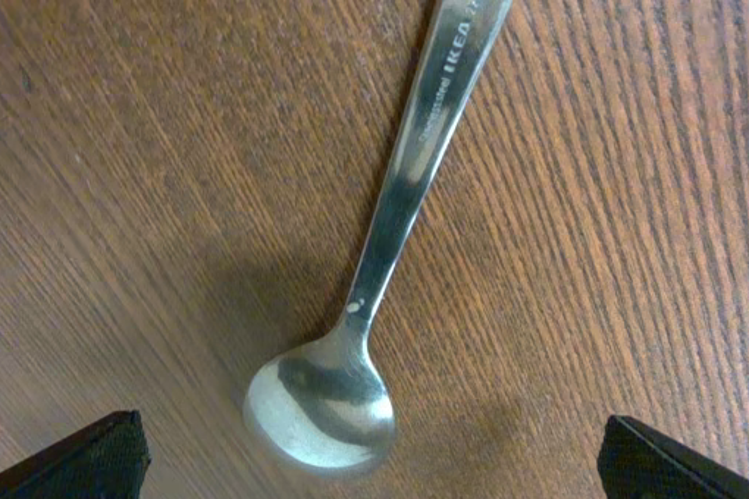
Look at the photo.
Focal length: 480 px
Prompt: If the silver handle at pixel (467, 21) and the spoon at pixel (317, 402) exchange spots in this image, where does the spoon at pixel (317, 402) sit relative to the silver handle at pixel (467, 21), left or right?
Response: right

Prompt: After the wrist spins the camera half a turn around its viewing axis, where would the silver handle at pixel (467, 21) be relative to the spoon at pixel (317, 402): right or left?
Response: left

Prompt: Counting pixel rows from the top of the image, which of the spoon at pixel (317, 402) or the silver handle at pixel (467, 21) has the higher row index?
Response: the spoon

Prompt: If the camera focused exactly on the silver handle at pixel (467, 21), would the spoon at pixel (317, 402) be blurred because it lies behind the focus or in front of the focus?
Response: behind the focus

